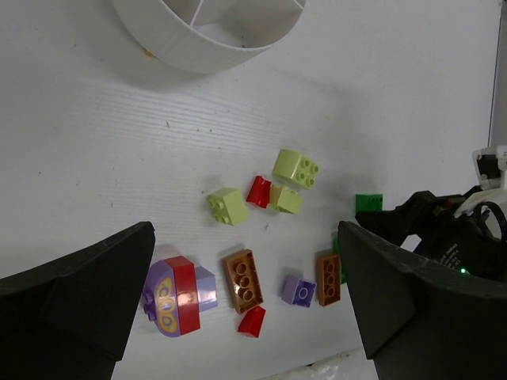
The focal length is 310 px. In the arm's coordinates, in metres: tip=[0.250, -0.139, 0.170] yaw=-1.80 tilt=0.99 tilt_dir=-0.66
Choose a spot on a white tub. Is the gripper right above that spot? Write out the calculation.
White tub: at (182, 48)
Spot straight below the gripper: (156, 208)
Offset right in the picture ~ 0.003 m
Offset up in the picture ~ 0.122 m
Picture right, in the arm's axes = (cos(yaw), sin(yaw)) = (cos(-1.80), sin(-1.80)) = (-0.227, -0.974)
Picture up, in the arm's axes = (-sin(yaw), cos(yaw)) = (0.974, -0.227)
Move = offset right * picture right + offset up * picture up = 0.003 * (-0.227, -0.974) + 0.122 * (0.974, -0.227) = (0.118, -0.031) m
Goal = tip + move = (0.250, -0.139) + (0.118, -0.031) = (0.368, -0.170) m
Length of the move = sqrt(0.118**2 + (-0.031)**2) = 0.122 m
Lined up (within 0.02 m)? 0.122 >= 0.02, so no
